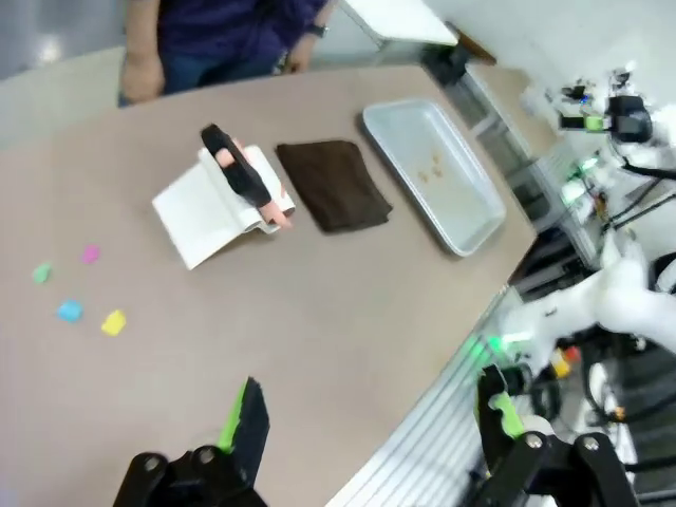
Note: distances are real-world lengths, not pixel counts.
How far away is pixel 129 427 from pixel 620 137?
2.685 ft

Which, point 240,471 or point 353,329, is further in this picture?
point 353,329

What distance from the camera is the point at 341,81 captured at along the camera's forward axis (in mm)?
765

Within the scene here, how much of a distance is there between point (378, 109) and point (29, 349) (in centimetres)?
74.1

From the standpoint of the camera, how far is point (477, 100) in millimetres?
3314

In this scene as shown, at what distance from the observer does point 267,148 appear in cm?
58.1

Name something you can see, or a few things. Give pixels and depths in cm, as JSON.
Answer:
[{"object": "scraps", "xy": [75, 307], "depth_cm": 34.7}]

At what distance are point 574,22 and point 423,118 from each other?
2975mm

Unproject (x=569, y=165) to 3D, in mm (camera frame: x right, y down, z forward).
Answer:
(1513, -612, 2142)

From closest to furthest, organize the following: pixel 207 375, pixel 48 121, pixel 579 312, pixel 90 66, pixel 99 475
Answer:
1. pixel 99 475
2. pixel 207 375
3. pixel 579 312
4. pixel 48 121
5. pixel 90 66

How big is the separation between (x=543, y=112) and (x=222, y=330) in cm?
252.9

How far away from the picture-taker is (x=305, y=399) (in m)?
0.459

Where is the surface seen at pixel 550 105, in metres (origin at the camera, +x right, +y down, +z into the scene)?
(1.425, -1.032, 2.157)

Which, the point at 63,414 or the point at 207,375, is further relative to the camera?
the point at 207,375

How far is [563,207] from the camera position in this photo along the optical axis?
1.733 metres

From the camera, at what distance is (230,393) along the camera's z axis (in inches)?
16.21

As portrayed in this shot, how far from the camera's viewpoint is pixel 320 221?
1.879 ft

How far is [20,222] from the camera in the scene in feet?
1.100
